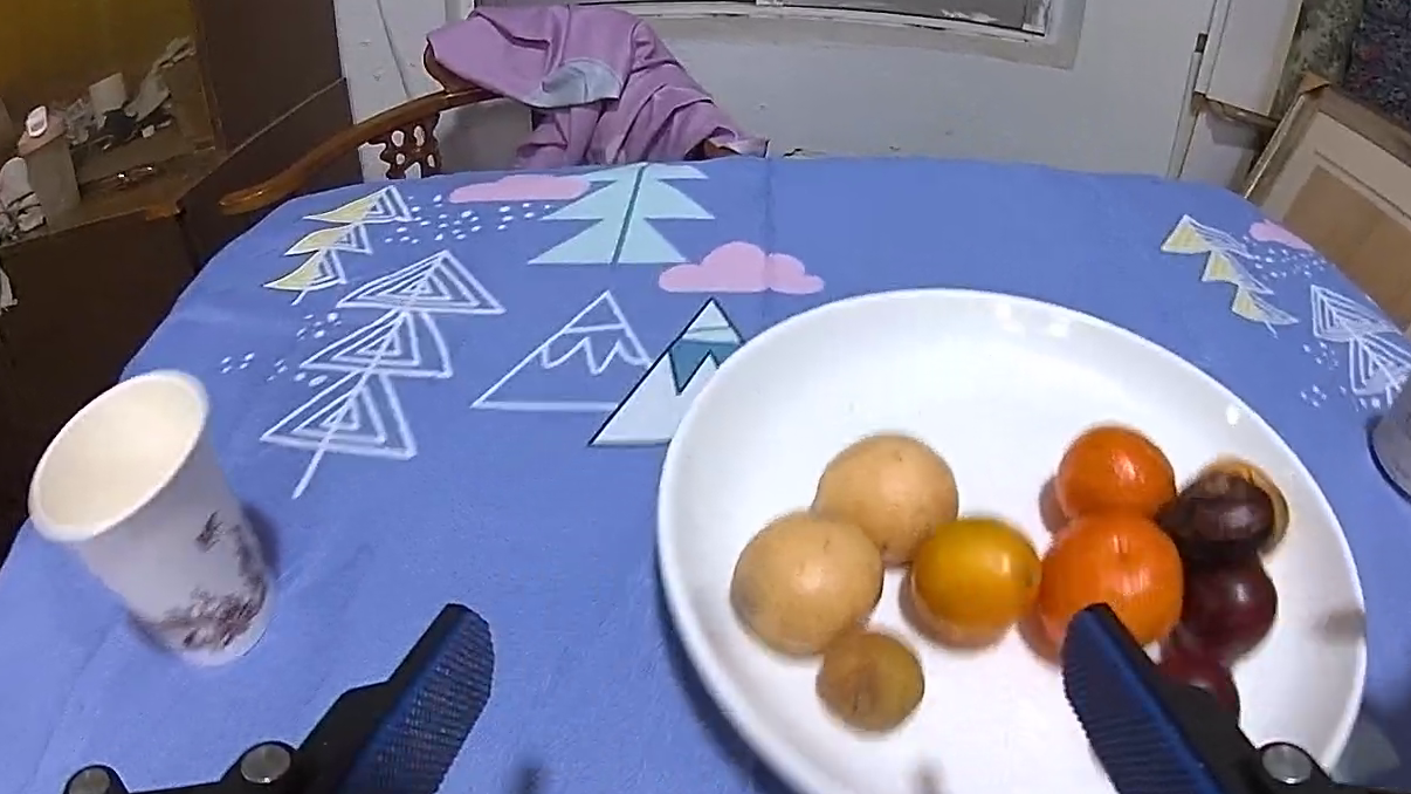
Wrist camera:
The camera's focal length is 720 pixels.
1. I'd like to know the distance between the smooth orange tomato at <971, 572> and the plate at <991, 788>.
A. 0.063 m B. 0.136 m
A.
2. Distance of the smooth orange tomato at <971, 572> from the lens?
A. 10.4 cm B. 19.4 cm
B.
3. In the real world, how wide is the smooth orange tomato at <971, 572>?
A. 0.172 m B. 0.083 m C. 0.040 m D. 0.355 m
C.
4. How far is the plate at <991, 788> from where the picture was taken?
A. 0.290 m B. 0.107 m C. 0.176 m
C.
